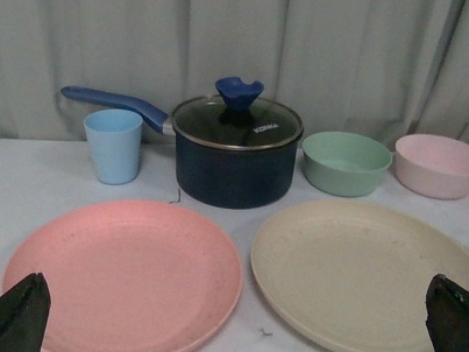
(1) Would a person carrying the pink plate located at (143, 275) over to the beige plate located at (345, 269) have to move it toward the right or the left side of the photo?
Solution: right
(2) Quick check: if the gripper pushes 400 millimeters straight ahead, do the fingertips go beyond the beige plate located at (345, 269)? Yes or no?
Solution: yes
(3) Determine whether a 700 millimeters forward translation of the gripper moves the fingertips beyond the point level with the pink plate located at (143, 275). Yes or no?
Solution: yes
